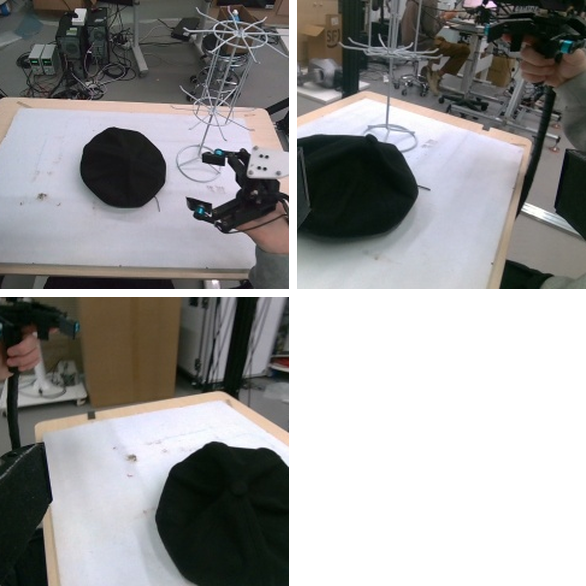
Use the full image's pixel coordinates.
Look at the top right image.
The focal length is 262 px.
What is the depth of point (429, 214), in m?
0.432
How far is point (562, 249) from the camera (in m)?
1.294
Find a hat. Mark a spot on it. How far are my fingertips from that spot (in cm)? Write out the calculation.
Where the fingertips would meet: pixel (427, 161), depth ≈ 11.4 cm
Hat: pixel (355, 181), depth ≈ 37.6 cm
Forward = object depth − fingertip depth = 37.6 − 11.4 = 26.2 cm
Right of the fingertips ≈ -8.2 cm
Down from the fingertips ≈ 4.5 cm
Straight-line distance = √(forward² + right² + down²) = √(26.2² + (-8.2)² + 4.5²) = 27.8 cm
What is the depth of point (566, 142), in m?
2.336
